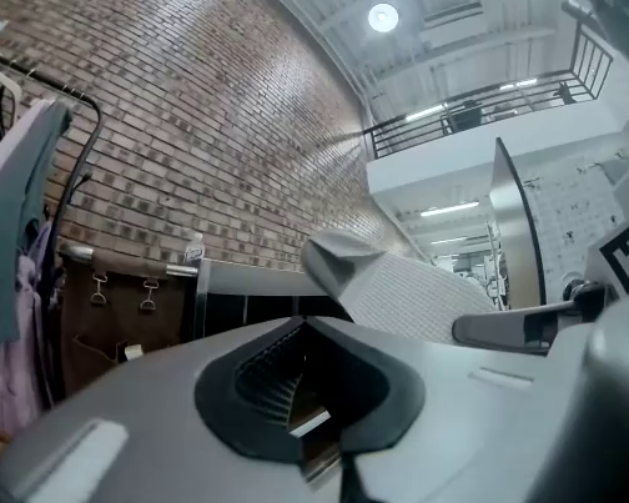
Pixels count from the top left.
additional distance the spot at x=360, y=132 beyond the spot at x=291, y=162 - 1.73 meters
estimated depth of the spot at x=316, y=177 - 1.68 meters
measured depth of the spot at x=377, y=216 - 3.13 meters
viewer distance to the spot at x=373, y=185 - 2.96 meters
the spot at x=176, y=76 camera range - 0.63 meters
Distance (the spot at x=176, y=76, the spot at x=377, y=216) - 3.14 meters
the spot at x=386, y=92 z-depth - 3.67 meters
